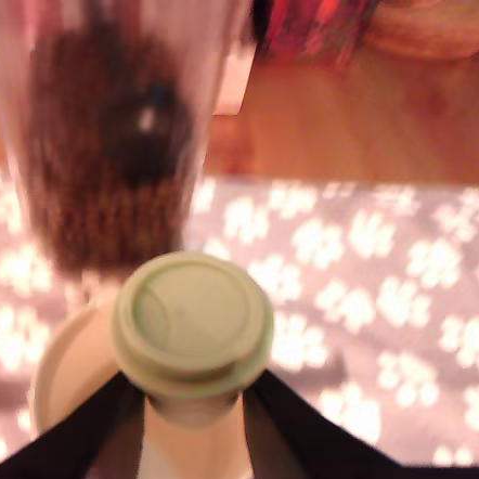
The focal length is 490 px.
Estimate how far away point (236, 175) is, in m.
0.352
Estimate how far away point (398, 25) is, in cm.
46.3
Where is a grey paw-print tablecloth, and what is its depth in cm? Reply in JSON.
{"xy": [386, 294], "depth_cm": 29.6}
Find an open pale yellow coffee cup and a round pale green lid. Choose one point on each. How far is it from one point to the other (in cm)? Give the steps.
Open pale yellow coffee cup: at (67, 374), depth ~ 18.6 cm
Round pale green lid: at (193, 321), depth ~ 10.0 cm
Offset across the image ~ 5.3 cm
Depth offset = 18.6 - 10.0 = 8.6 cm
Straight-line distance = sqrt(offset across the image**2 + depth offset**2) = sqrt(5.3**2 + 8.6**2) = 10.1 cm
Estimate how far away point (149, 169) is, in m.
0.228
